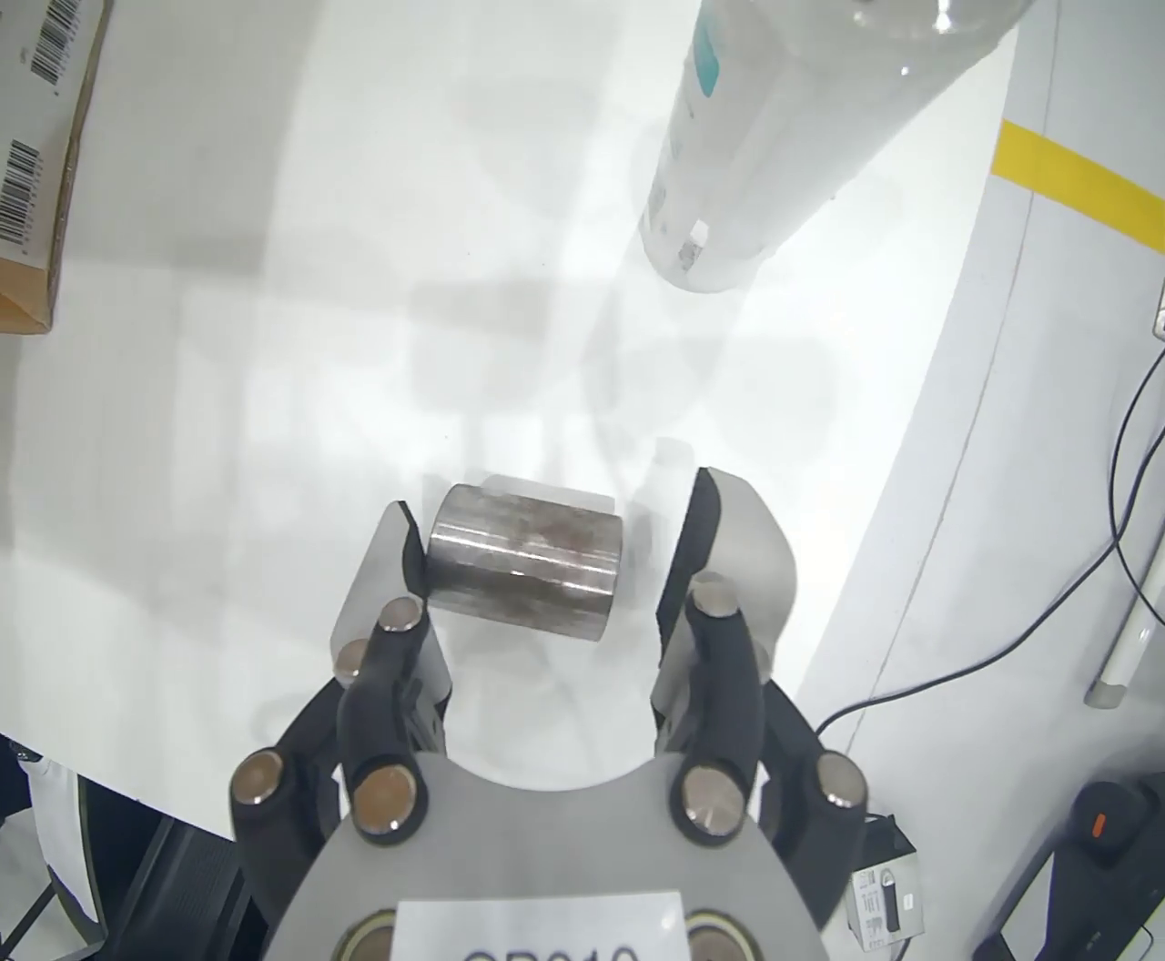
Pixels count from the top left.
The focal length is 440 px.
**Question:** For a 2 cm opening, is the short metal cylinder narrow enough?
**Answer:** Nope

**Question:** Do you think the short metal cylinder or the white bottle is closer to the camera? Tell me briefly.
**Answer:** The white bottle, by the look of it.

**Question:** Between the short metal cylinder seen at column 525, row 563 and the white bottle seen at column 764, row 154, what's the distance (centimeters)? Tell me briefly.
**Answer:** They're about 10 cm apart.

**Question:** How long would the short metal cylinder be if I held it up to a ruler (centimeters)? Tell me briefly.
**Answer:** My estimate is 5 cm.

